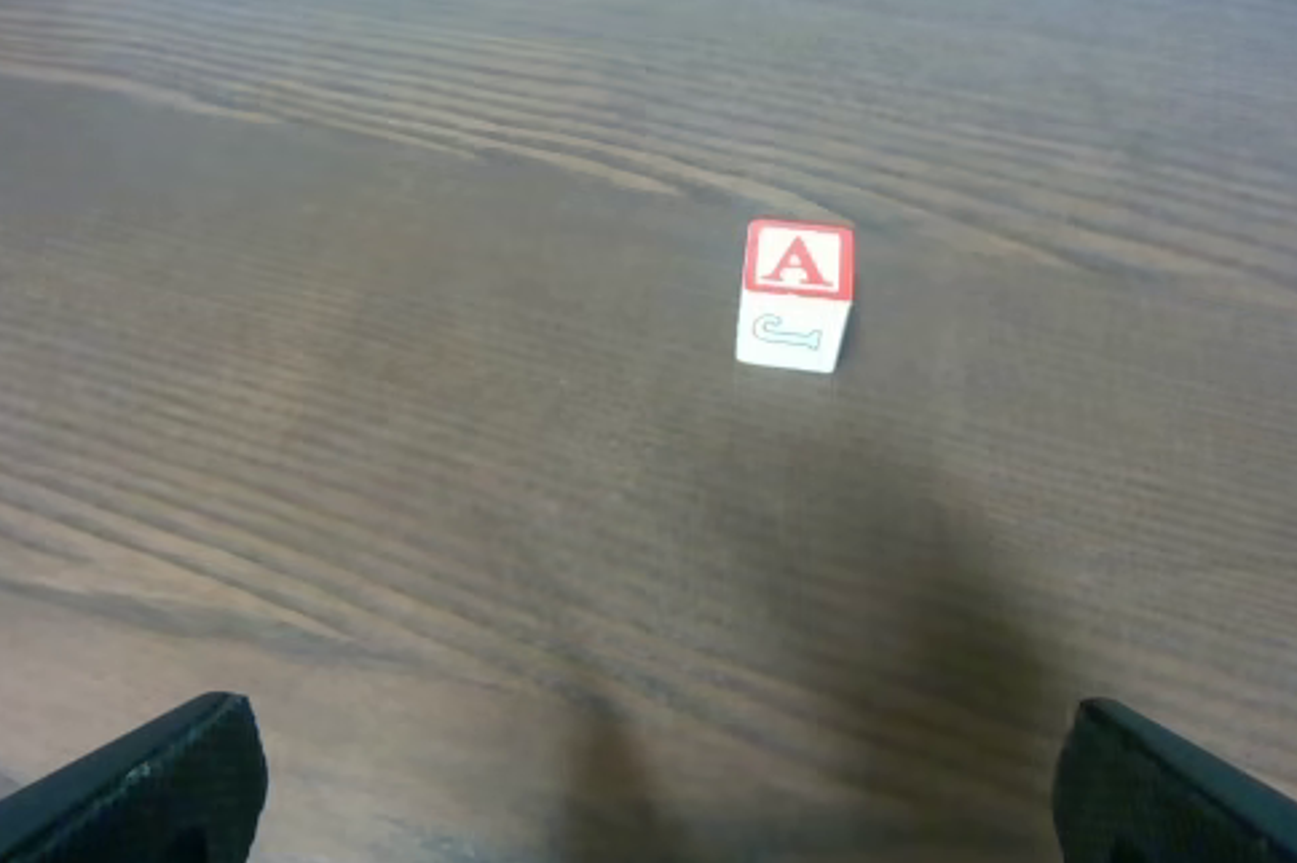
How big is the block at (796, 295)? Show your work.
Physical size: about 4.1 cm
Edge pixels: (789, 369), (804, 225)
Apparent size = sqrt((804 - 789)^2 + (369 - 225)^2) = 145 px
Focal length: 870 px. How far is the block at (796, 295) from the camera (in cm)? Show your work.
Depth = focal length * physical size / apparent size = 870 * 4.1 / 145 = 24.6 cm
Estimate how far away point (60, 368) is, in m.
0.265
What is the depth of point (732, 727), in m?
0.200
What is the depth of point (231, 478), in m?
0.241
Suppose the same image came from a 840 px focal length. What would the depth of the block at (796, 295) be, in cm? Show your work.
Depth = focal length * physical size / apparent size = 840 * 4.1 / 145 = 23.8 cm
